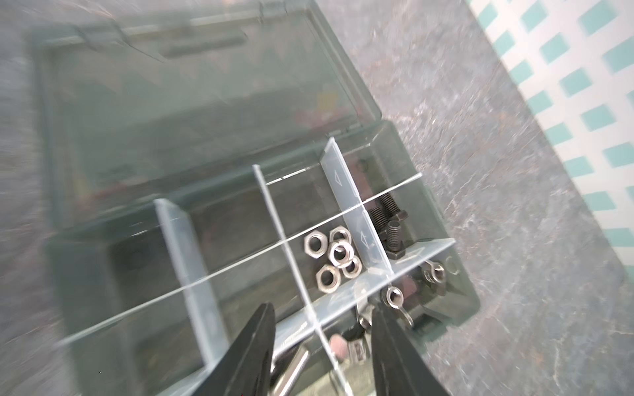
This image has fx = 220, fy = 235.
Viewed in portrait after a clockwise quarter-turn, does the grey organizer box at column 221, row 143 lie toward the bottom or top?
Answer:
top
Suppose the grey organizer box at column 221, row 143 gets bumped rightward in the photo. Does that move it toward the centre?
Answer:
yes
